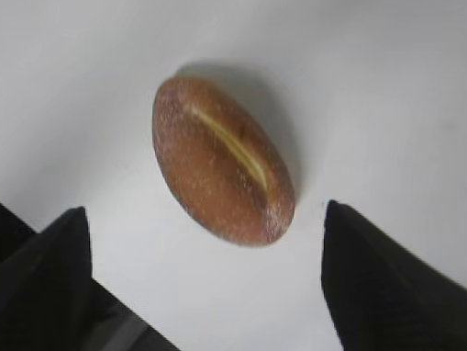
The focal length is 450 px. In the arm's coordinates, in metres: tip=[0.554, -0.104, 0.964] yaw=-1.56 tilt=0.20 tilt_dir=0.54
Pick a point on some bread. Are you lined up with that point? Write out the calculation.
Bread: at (223, 161)
Spot straight below the gripper: (224, 134)
Gap right in the picture ≈ 0.000 m
Gap up in the picture ≈ -0.014 m
Picture right, in the arm's axes = (cos(yaw), sin(yaw)) = (cos(-1.56), sin(-1.56)) = (0.011, -1.000)
Picture up, in the arm's axes = (-sin(yaw), cos(yaw)) = (1.000, 0.011)
Move = gap right × picture right + gap up × picture up = 0.000 × (0.011, -1.000) + (-0.014) × (1.000, 0.011) = (-0.014, 0.000) m
Goal = tip + move = (0.554, -0.104) + (-0.014, 0.000) = (0.540, -0.104) m
Distance to move = √((-0.014)² + 0.000²) = 0.014 m
Lined up (within 0.02 m)? 0.014 < 0.02, so yes
